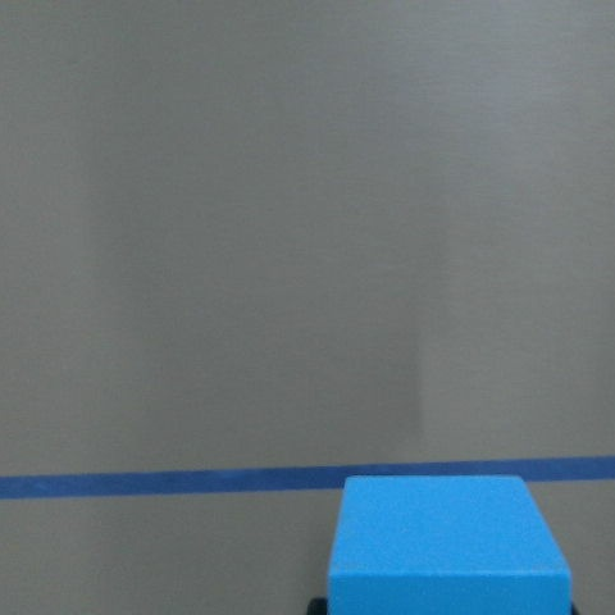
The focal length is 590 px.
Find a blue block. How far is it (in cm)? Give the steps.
Location: (427, 545)
Opposite edges: (333, 545), (556, 545)
Size in the image = 556 - 333 = 223 px
True size ≈ 5.3 cm
Depth = focal length × true size / size in the image = 590 × 5.3 / 223 = 14.0 cm
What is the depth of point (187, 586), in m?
0.26
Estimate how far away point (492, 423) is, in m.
0.26
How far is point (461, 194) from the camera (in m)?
0.26
